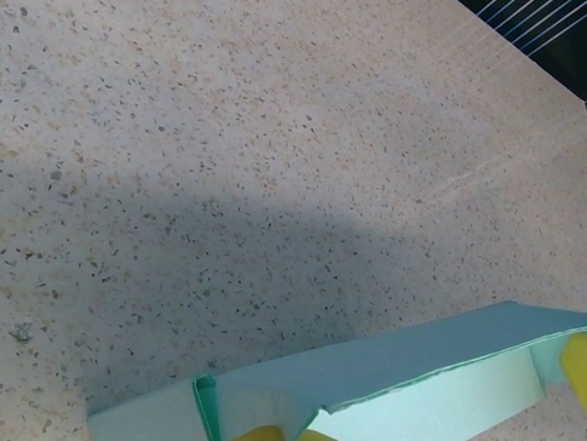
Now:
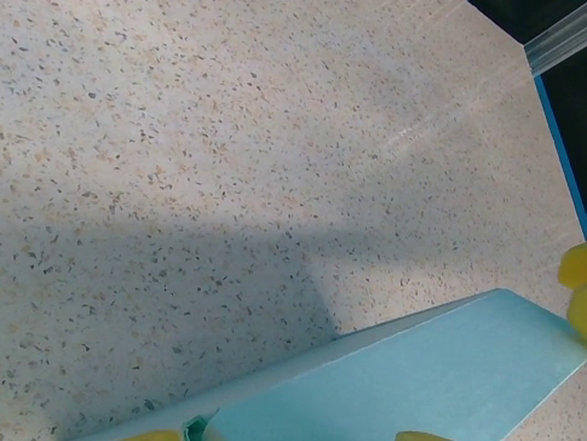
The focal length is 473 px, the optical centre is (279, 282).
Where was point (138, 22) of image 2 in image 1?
[209, 66]
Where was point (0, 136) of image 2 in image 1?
[80, 159]
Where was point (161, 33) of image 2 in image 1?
[228, 76]
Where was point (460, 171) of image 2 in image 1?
[506, 221]
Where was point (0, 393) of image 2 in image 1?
[53, 383]
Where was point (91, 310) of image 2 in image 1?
[139, 319]
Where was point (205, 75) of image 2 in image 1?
[263, 116]
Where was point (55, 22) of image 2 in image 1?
[137, 64]
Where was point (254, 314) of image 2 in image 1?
[287, 339]
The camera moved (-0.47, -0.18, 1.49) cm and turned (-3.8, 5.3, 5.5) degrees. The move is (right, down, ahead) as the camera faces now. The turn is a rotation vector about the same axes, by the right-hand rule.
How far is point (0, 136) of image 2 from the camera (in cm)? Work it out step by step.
Same point in image 1: (80, 159)
Lens distortion: small
Without the rotation = (80, 159) rotated by (3.8, -5.3, -5.5) degrees = (8, 142)
Parallax in x = 8 − 0 = 8 px, too small to triangulate
Depth ≈ 18.7 cm
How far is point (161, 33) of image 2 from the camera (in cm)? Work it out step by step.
Same point in image 1: (228, 76)
Lens distortion: small
Without the rotation = (228, 76) rotated by (3.8, -5.3, -5.5) degrees = (159, 42)
Parallax in y = 42 − 33 = 9 px, too small to triangulate
Depth ≈ 25.5 cm
